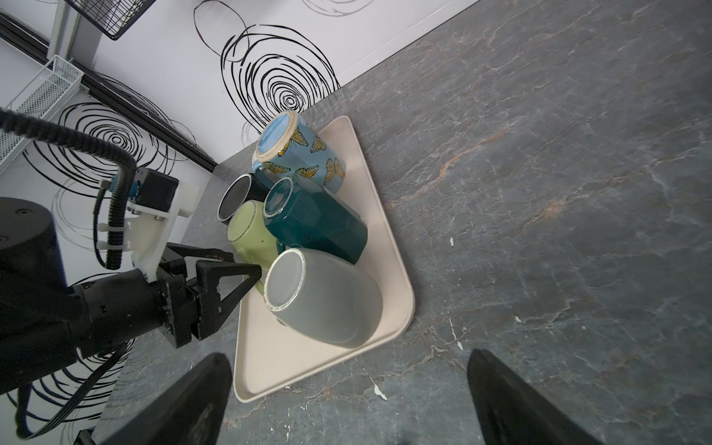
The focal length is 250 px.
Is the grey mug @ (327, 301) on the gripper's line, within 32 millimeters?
no

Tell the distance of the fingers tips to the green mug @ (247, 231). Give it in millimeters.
around 236 millimeters

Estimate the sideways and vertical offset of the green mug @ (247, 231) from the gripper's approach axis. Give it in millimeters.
116 millimeters left / 55 millimeters down

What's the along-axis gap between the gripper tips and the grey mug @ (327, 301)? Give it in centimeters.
around 9.8 centimeters

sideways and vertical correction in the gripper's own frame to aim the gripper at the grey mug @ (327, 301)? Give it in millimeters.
15 millimeters left / 63 millimeters down

